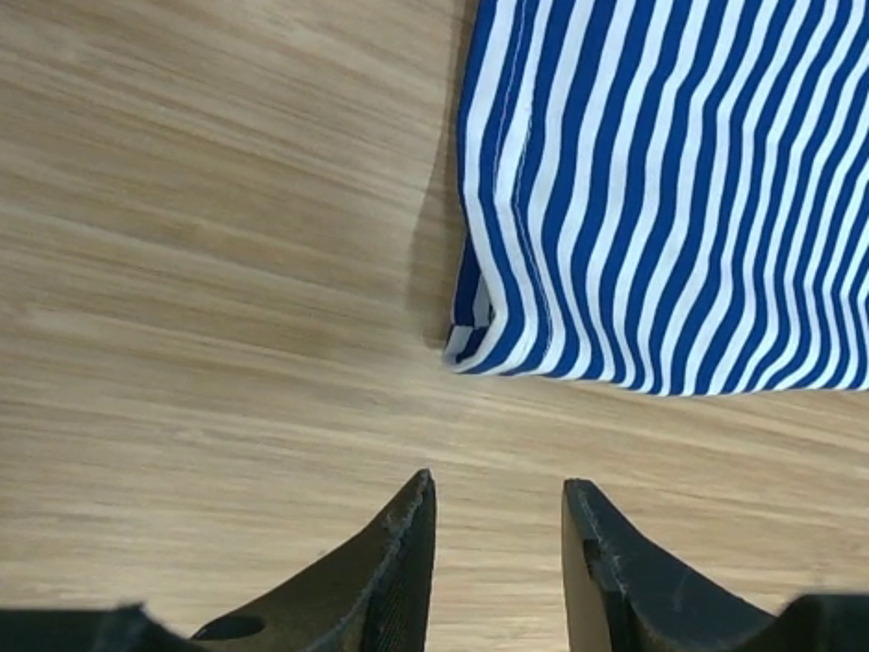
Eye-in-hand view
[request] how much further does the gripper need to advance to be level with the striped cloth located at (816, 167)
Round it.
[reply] I'd say 10 cm.
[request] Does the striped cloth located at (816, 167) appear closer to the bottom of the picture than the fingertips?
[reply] No.
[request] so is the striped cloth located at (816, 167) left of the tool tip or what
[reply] No
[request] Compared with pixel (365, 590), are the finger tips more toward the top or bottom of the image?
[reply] The finger tips are nearer the top of the image than pixel (365, 590).
